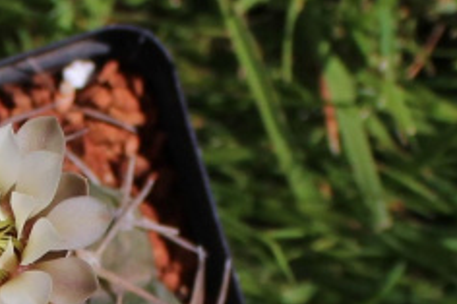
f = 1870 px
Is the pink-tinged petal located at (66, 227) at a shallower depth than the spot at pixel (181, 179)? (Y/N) Y
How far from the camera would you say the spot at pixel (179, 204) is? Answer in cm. about 34.1 cm
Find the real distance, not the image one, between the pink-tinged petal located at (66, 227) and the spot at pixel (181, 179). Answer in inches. about 4.0 in
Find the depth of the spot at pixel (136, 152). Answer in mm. about 342 mm
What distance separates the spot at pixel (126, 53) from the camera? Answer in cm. about 34.0 cm
